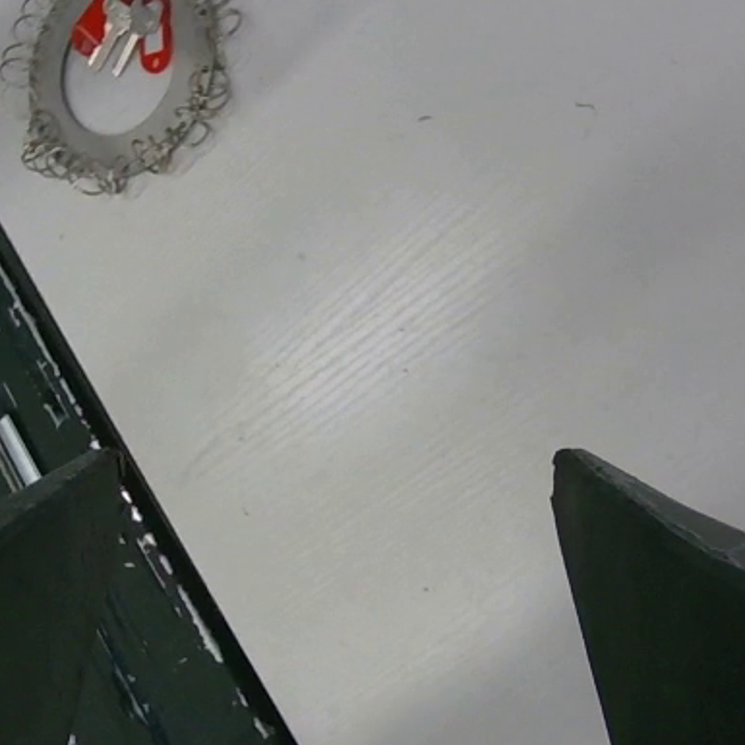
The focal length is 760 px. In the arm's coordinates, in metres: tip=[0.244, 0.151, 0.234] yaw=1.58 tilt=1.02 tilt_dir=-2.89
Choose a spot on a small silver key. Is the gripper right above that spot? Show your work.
Small silver key: at (117, 8)
Going straight down, the gripper lands at: (511, 450)
Gap right in the image ≈ -0.234 m
Gap up in the image ≈ 0.268 m
Image right, in the arm's axes = (cos(yaw), sin(yaw)) = (cos(1.58), sin(1.58)) = (-0.009, 1.000)
Image up, in the arm's axes = (-sin(yaw), cos(yaw)) = (-1.000, -0.009)
Move = gap right * image right + gap up * image up = -0.234 * (-0.009, 1.000) + 0.268 * (-1.000, -0.009) = (-0.266, -0.236) m
Target = tip + move = (0.244, 0.151) + (-0.266, -0.236) = (-0.022, -0.085) m
Distance to move = sqrt((-0.266)^2 + (-0.236)^2) = 0.356 m
Lined up (within 0.02 m)? 0.356 >= 0.02, so no
